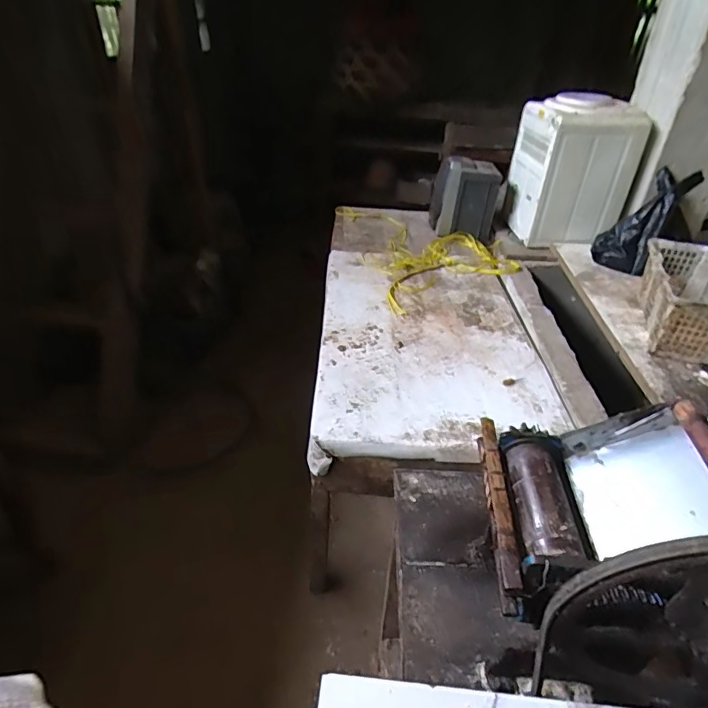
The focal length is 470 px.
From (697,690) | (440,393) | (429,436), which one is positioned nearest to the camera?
(697,690)

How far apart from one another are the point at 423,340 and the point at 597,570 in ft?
2.795

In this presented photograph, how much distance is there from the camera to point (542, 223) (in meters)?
1.586

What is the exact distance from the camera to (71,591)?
3.919ft

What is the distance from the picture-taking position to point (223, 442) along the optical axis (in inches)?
63.86

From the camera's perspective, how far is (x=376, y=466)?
95.1 centimetres

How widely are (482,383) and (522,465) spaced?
1.735ft

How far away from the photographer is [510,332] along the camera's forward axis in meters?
1.248

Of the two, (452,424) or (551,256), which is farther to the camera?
(551,256)

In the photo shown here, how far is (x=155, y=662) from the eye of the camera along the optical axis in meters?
1.181

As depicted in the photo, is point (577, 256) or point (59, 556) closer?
point (59, 556)

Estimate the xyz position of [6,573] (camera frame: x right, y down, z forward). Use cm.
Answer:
(-83.5, 52.8, 111.9)

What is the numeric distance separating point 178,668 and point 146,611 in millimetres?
167

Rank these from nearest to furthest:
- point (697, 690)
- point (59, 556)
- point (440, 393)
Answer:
point (697, 690) → point (440, 393) → point (59, 556)

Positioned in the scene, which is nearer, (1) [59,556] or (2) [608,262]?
(1) [59,556]

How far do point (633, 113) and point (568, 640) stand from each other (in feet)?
5.097

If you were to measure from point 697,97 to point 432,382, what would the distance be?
3.795 feet

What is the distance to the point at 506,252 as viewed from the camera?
162.5 centimetres

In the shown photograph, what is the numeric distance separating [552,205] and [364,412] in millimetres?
1058

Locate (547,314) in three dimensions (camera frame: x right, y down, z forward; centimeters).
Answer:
(55.6, -11.4, 133.7)

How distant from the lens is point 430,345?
46.60 inches

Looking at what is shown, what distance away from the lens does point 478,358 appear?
1.152m

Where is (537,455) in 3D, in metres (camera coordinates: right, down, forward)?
(0.217, 0.119, 0.551)
